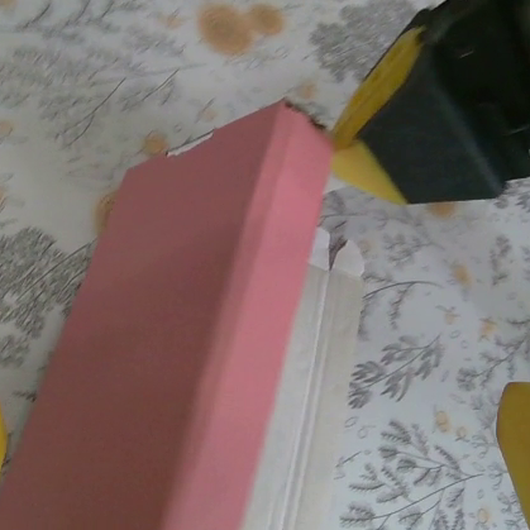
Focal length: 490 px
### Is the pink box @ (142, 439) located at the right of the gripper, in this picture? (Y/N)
N

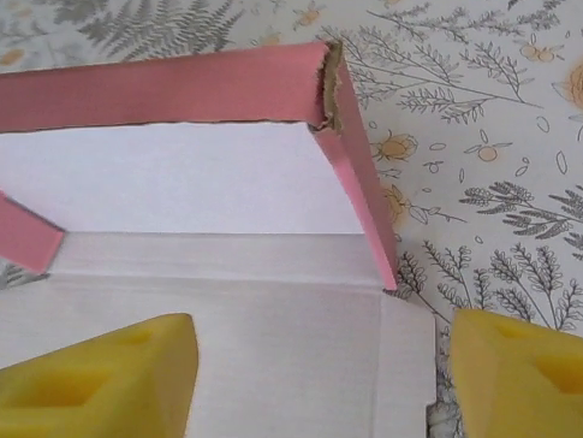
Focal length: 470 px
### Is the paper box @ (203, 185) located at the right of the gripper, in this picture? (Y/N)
N

